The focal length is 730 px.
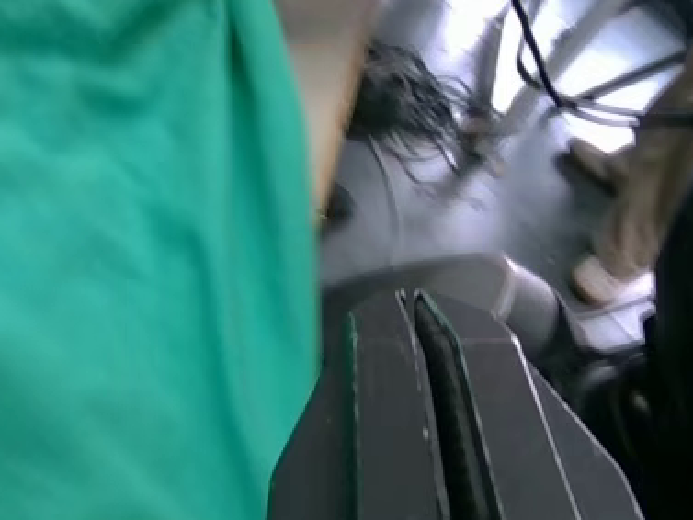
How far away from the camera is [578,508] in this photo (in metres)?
0.063

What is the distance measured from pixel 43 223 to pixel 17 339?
0.042 m

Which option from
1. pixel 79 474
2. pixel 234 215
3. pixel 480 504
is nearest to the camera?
pixel 480 504

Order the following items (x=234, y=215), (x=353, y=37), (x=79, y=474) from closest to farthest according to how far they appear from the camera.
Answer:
(x=79, y=474)
(x=234, y=215)
(x=353, y=37)

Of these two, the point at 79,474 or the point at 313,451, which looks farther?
the point at 79,474

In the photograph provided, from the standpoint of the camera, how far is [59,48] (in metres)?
0.254

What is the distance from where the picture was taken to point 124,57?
271mm

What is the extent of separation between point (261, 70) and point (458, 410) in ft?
0.809

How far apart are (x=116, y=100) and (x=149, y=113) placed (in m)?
0.012

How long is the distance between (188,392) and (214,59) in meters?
0.138

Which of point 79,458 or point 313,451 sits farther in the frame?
point 79,458

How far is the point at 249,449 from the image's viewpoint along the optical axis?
21.7cm

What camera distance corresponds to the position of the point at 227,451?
21.6 cm

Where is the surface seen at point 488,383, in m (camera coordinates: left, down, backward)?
(-0.014, 0.012, -0.073)

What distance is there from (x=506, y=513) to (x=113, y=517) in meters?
0.149

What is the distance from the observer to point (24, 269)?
0.678 ft

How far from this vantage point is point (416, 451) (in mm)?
64

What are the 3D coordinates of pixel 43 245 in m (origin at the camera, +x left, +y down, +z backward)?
(0.091, -0.004, -0.214)

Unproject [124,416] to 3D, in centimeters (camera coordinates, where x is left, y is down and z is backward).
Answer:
(6.1, 4.3, -19.8)

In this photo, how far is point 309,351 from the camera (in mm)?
244

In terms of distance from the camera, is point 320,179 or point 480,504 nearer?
point 480,504

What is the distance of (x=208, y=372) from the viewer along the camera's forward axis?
225mm
